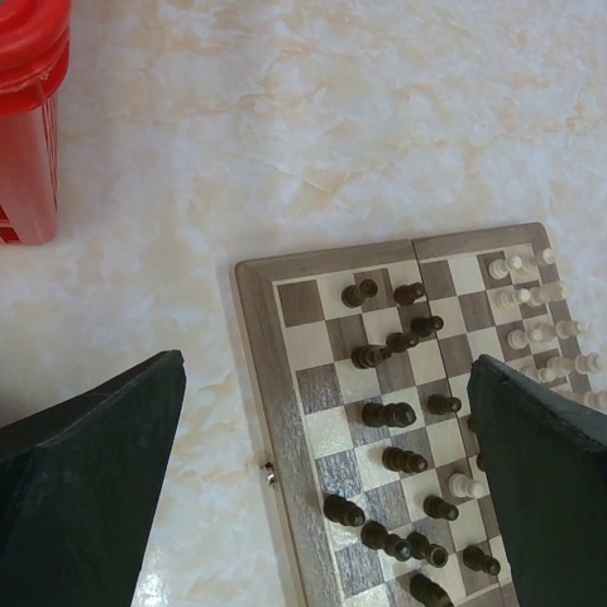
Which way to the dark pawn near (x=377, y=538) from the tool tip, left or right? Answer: Right.
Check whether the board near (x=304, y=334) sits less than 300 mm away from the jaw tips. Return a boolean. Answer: True
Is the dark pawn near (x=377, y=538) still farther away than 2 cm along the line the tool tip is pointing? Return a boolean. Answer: False
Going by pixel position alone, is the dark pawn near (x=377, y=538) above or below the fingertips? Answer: Below.
